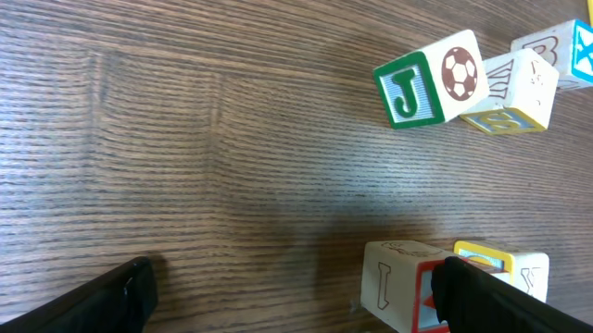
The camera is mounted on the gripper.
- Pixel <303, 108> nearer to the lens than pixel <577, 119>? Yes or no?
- yes
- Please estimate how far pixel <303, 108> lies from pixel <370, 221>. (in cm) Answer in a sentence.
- It comes to 5.9 cm.
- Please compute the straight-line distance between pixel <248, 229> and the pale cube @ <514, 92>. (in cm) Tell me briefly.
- Around 13.3 cm, point to point.
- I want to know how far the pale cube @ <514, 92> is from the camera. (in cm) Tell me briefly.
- Close to 13.6 cm.
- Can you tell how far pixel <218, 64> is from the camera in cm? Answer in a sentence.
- It's 10.7 cm away.
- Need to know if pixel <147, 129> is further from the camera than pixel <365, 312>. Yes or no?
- no
